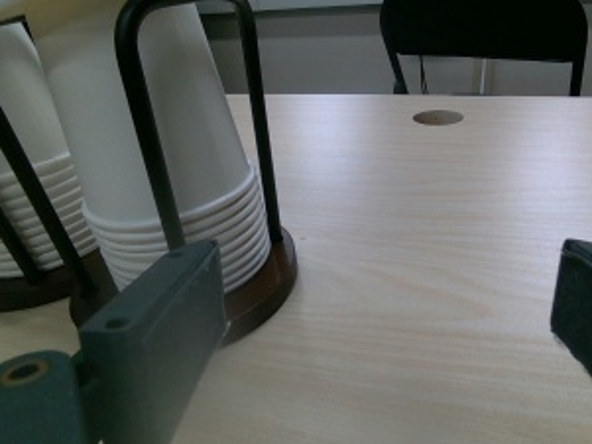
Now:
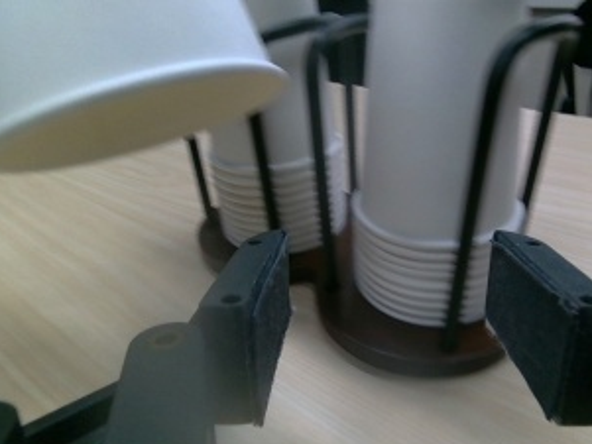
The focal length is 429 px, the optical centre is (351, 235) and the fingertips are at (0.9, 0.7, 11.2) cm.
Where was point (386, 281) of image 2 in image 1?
[125, 271]
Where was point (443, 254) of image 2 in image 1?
[163, 231]
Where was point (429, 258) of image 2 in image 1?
[151, 238]
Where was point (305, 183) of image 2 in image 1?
[23, 195]
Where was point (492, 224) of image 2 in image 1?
[211, 193]
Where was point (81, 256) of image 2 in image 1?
out of view
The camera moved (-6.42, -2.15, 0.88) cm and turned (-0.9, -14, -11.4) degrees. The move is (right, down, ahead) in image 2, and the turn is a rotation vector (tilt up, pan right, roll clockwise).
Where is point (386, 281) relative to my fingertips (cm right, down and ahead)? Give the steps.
Same point in image 1: (125, 271)
Lens distortion: small
Without the rotation = (125, 271) rotated by (0.9, 14, 11.4) degrees = (244, 230)
Shift in x = 244 - 386 = -142 px
Pixels from centre = 244 - 351 = -107 px
Depth = (focal length * move right - pixels from centre * move ahead) / shift = (429 * (-6.42) - (-107) * 0.88) / (-142) = (-2754.18 - (-94.16)) / (-142) = -2660.02 / (-142) = 18.7 cm
Right of the camera = (x - centre x) * depth / focal length = (386 - 351) * 18.7 / 429 = 1.5 cm
Down from the camera = (y - centre y) * depth / focal length = (281 - 235) * 18.7 / 429 = 2.0 cm
Offset = (right, down, depth) - fingertips = (1.5, 2.0, 18.7) - (0.9, 0.7, 11.2) = (0.6, 1.3, 7.5) cm
If I closed now, would that point be between the fingertips? no
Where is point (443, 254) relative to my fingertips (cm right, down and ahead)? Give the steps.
Same point in image 1: (163, 231)
Lens distortion: small
Without the rotation = (163, 231) rotated by (0.9, 14, 11.4) degrees = (282, 200)
Shift in x = 282 - 443 = -161 px
Pixels from centre = 282 - 351 = -69 px
Depth = (focal length * move right - pixels from centre * move ahead) / shift = (429 * (-6.42) - (-69) * 0.88) / (-161) = (-2754.18 - (-60.72)) / (-161) = -2693.46 / (-161) = 16.7 cm
Right of the camera = (x - centre x) * depth / focal length = (443 - 351) * 16.7 / 429 = 3.6 cm
Down from the camera = (y - centre y) * depth / focal length = (254 - 235) * 16.7 / 429 = 0.7 cm
Offset = (right, down, depth) - fingertips = (3.6, 0.7, 16.7) - (0.9, 0.7, 11.2) = (2.7, 0.0, 5.5) cm
If I closed now, would that point be between the fingertips? no
